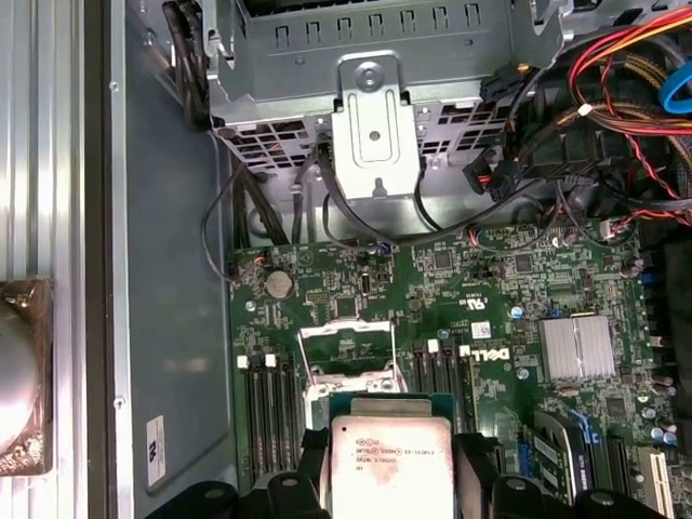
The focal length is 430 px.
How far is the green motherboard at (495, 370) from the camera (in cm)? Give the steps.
Real size ≈ 30.2 cm
Edges: (233, 379), (654, 365)
Apparent size = √((654 - 233)² + (379 - 365)²) = 421 px
Depth = focal length · real size / apparent size = 430 · 30.2 / 421 = 30.8 cm
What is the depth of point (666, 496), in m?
0.276
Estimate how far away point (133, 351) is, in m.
0.180
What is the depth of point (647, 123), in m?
0.209
